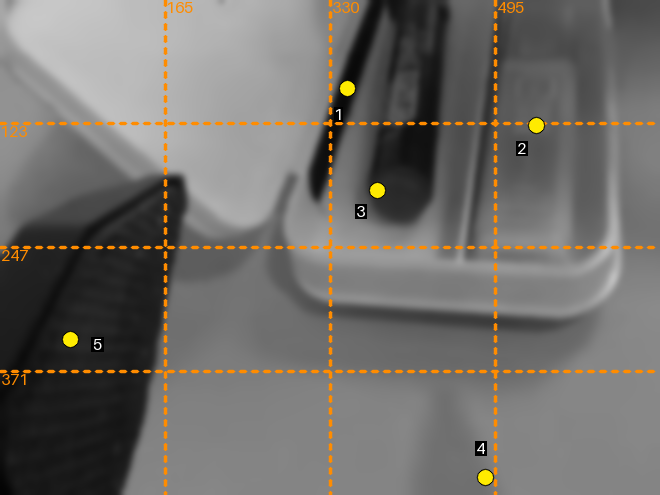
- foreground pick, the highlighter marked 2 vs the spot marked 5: The spot marked 5
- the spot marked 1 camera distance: 0.243 m
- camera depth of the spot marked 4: 0.166 m
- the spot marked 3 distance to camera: 0.206 m
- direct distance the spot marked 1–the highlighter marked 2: 0.060 m
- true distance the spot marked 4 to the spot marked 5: 0.115 m
